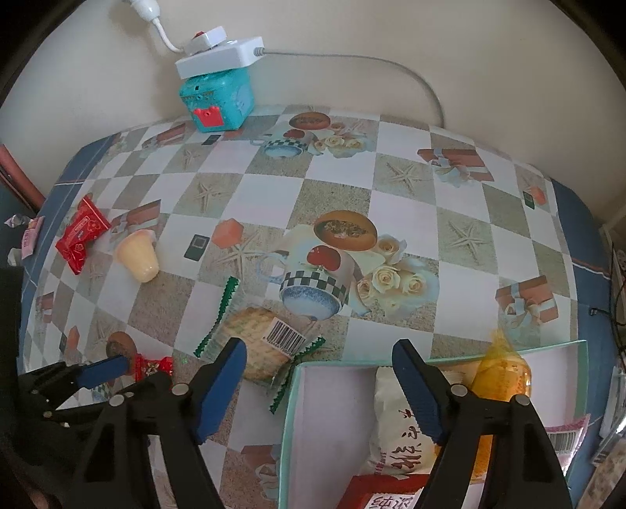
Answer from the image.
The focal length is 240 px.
Please compute the straight-line distance between the spot at pixel (134,179) and the spot at pixel (343,415). (in inches) Round it. Return JSON.
=> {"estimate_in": 15}
I need to know which is nearer the camera, the spot at pixel (466,245) or the spot at pixel (269,79). Return JSON.
=> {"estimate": "spot at pixel (466,245)"}
How far from the camera would you say the spot at pixel (134,179) is? (in inches) Round it. Return JSON.
=> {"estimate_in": 10}
Q: distance between the spot at pixel (466,245) and the spot at pixel (178,151)? (in inches) Round it. Return JSON.
=> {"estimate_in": 14}
Give an estimate of the distance between the spot at pixel (269,79) and the spot at pixel (207,106). (in inches) Round it. Return JSON.
=> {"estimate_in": 4}
Distance of the spot at pixel (343,415) from the lens? (in inches) Round it. Return JSON.
=> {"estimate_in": 6}
Could you figure out which of the spot at pixel (207,106) and the spot at pixel (178,151) is farther away? Return JSON.
=> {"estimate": "spot at pixel (178,151)"}
